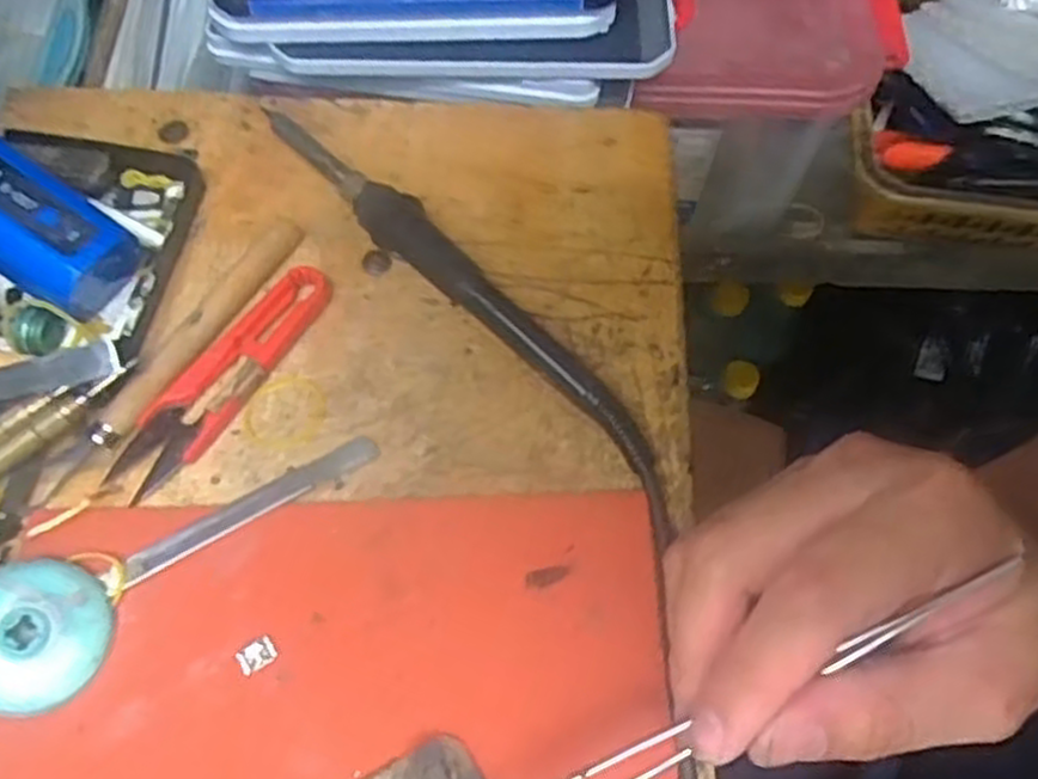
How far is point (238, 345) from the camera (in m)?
0.31
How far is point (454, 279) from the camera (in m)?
0.32
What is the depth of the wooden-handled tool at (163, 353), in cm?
31.5
